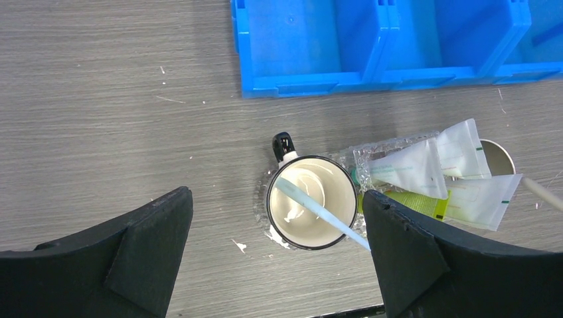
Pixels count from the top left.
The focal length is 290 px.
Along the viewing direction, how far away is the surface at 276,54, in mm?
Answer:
Depth: 385 millimetres.
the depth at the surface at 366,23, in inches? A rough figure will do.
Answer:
It's about 12 inches away.
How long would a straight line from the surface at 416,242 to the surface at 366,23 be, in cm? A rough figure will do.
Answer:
It's about 29 centimetres.
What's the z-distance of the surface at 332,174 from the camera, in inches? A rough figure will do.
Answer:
It's about 11 inches away.
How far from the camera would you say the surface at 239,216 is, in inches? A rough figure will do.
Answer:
Looks like 14 inches.
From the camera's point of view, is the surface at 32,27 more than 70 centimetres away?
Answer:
No
